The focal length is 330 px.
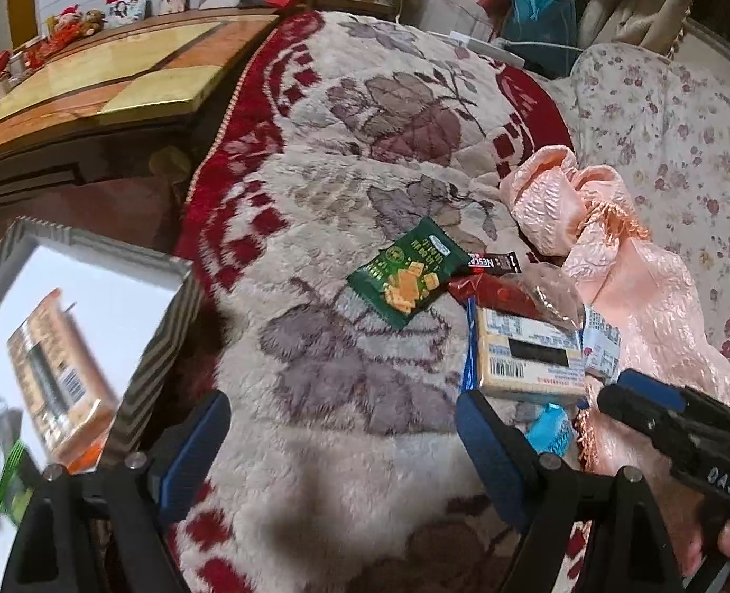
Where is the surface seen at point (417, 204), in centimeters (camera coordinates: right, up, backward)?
(5.5, 9.4, -32.1)

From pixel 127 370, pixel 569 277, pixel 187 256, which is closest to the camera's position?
pixel 127 370

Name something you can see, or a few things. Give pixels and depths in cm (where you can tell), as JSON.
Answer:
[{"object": "blurred orange carton", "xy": [61, 374]}, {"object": "chevron-rimmed box", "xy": [156, 343], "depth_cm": 14.3}]

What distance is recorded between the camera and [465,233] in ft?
1.065

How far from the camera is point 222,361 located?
0.181 metres

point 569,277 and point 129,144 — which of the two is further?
point 129,144

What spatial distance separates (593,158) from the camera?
1.362 ft

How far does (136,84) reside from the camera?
0.356 metres

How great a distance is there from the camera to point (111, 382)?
5.93 inches

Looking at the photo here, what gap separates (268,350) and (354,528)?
122mm

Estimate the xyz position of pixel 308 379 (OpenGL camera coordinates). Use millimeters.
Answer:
(-33, -48, -182)

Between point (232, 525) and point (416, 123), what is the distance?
0.435m

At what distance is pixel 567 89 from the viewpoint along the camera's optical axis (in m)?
0.524

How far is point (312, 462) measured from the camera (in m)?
0.167

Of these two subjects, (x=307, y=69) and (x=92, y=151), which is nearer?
(x=307, y=69)

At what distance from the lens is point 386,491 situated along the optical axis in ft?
0.545

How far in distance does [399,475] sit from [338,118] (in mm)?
374

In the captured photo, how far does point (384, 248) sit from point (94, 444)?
0.256 metres
